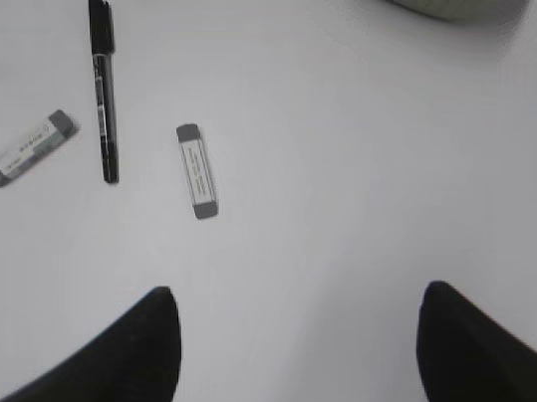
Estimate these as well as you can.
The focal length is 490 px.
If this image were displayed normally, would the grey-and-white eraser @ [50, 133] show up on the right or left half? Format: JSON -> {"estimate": "left"}
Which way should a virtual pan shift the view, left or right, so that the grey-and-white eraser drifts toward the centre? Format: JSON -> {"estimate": "left"}
